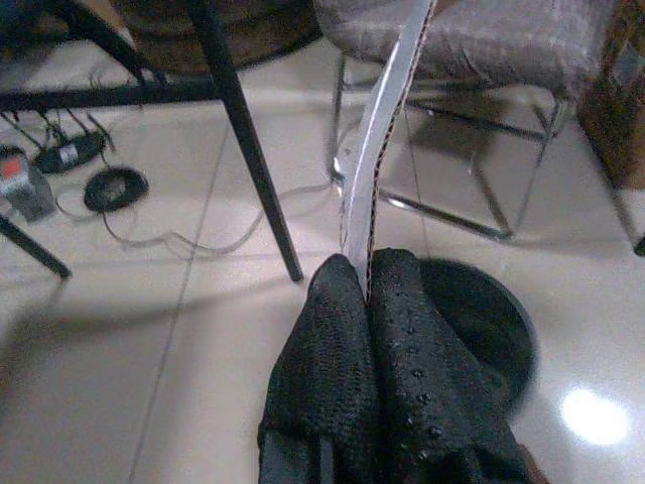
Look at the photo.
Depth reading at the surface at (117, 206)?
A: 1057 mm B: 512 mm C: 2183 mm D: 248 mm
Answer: A
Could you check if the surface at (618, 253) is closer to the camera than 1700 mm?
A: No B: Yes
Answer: B
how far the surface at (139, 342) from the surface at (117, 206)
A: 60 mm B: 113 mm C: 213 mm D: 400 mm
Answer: D
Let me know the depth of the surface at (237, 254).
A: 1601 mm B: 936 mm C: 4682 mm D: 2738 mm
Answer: B
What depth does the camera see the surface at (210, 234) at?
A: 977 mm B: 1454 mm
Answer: A
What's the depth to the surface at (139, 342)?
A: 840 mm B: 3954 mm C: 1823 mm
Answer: A
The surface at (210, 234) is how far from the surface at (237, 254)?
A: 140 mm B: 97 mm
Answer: B
